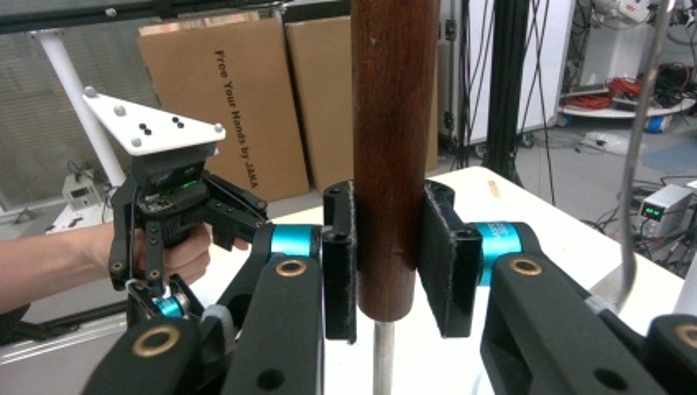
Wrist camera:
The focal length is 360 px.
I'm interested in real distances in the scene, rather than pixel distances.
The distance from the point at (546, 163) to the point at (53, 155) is 3.1 m.
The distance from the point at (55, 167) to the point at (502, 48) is 2.7 m.
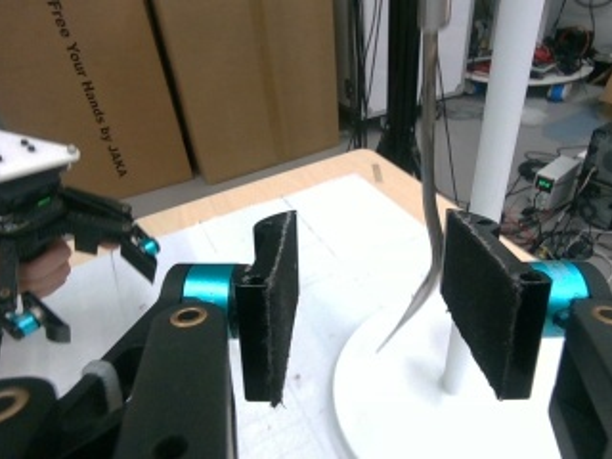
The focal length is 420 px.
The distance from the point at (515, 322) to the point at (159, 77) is 1.9 m.
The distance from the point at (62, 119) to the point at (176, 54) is 0.5 m.
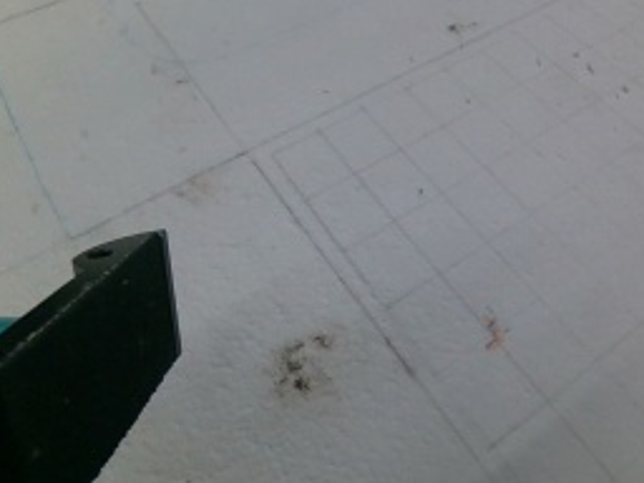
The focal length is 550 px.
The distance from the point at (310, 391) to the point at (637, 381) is 0.1 m.
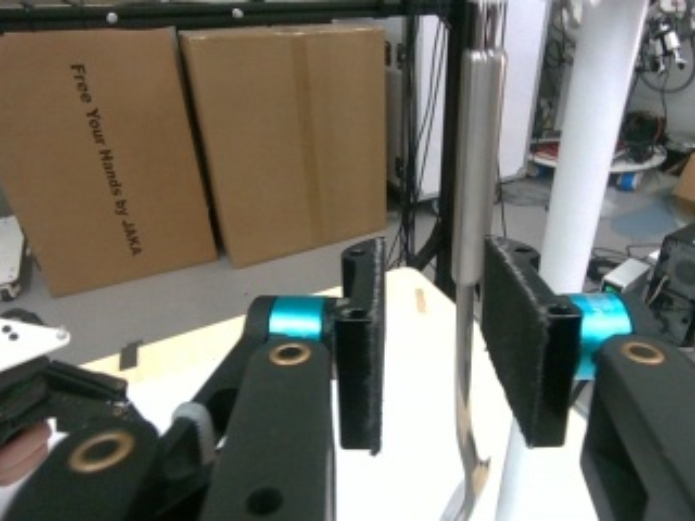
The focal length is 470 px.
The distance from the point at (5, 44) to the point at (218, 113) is 0.6 m.
